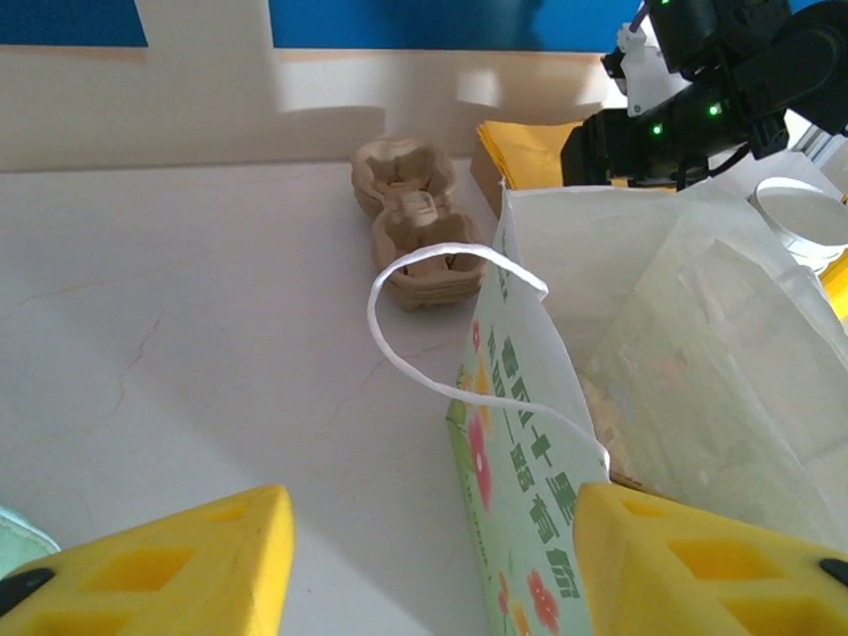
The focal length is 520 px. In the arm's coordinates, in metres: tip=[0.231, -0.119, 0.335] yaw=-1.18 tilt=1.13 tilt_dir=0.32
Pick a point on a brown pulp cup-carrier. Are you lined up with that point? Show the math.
Brown pulp cup-carrier: at (412, 213)
Going straight down, the gripper lands: below the image
Error right in the image: about 0.018 m
Error up in the image: about 0.368 m
Image right, in the arm's axes = (cos(yaw), sin(yaw)) = (cos(-1.18), sin(-1.18)) = (0.381, -0.925)
Image up, in the arm's axes = (-sin(yaw), cos(yaw)) = (0.925, 0.381)
Move = error right * image right + error up * image up = 0.018 * (0.381, -0.925) + 0.368 * (0.925, 0.381) = (0.347, 0.124) m
Target = tip + move = (0.231, -0.119) + (0.347, 0.124) = (0.578, 0.005) m
Length of the move = sqrt(0.347^2 + 0.124^2) = 0.368 m
Lined up (within 0.02 m)? 0.368 >= 0.02, so no
